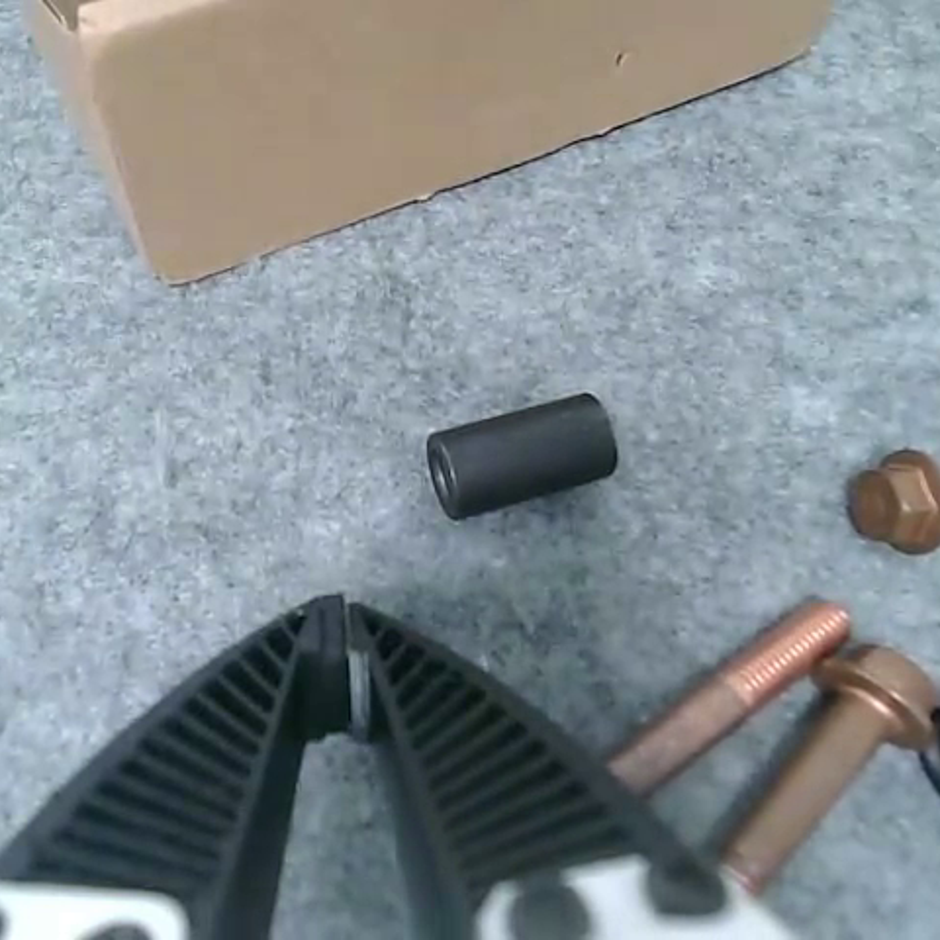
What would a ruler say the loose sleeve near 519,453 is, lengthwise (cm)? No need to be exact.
4 cm
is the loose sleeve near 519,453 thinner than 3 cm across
yep
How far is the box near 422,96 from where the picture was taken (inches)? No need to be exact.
7 in
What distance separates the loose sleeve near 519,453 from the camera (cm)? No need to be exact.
17 cm
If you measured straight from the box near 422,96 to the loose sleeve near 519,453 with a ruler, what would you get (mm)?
80 mm
